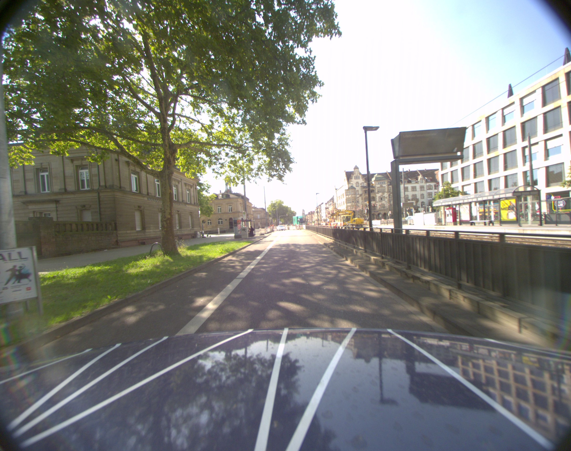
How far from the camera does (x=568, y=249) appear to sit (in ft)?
26.5

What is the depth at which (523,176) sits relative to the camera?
30.9 meters

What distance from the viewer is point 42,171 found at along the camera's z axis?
18.2 m

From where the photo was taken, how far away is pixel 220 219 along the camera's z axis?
61044 mm

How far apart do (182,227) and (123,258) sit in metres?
16.5

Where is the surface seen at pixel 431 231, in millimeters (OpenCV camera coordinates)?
(13738, 408, 19035)

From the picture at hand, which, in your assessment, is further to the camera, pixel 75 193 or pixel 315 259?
pixel 75 193

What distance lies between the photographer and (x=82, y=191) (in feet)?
58.5

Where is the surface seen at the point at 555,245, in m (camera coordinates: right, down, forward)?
(12.51, 0.83, 9.35)

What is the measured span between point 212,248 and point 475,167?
165ft

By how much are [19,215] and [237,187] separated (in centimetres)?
1931

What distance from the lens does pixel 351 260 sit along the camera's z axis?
7.88 meters

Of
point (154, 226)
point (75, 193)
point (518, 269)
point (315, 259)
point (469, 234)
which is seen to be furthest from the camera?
point (154, 226)

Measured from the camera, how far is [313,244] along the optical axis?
1456cm

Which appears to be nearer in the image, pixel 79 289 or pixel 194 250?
pixel 79 289

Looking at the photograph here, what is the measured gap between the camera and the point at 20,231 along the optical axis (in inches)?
455

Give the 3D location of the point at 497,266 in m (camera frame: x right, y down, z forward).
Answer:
(2.72, 0.50, 2.58)

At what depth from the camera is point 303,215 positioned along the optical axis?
55528mm

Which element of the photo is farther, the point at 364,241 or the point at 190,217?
the point at 190,217

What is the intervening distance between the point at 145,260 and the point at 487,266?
1247 cm

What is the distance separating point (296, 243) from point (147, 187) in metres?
17.7

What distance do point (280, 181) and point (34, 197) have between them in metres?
22.0

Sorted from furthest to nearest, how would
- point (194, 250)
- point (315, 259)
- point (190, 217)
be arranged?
point (190, 217) → point (194, 250) → point (315, 259)
